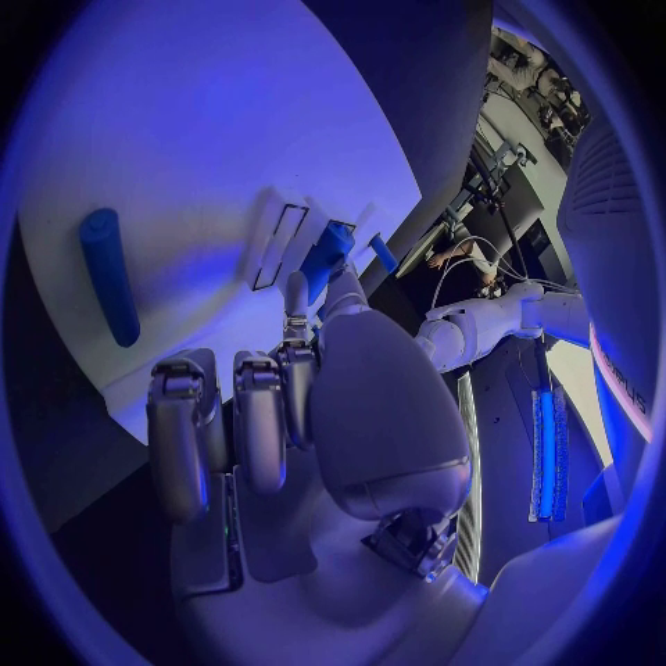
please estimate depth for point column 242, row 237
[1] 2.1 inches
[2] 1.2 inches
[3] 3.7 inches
[3] 3.7 inches
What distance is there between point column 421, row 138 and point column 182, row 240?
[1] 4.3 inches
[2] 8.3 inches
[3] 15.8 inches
[2] 8.3 inches
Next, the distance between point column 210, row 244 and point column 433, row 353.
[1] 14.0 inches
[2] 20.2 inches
[1] 14.0 inches
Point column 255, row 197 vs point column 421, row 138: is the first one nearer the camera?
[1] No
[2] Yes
[2] Yes
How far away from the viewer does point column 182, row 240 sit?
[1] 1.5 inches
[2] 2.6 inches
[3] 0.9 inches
[2] 2.6 inches
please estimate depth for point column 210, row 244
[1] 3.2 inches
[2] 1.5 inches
[1] 3.2 inches
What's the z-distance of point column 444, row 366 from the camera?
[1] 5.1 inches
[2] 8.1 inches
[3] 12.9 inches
[3] 12.9 inches
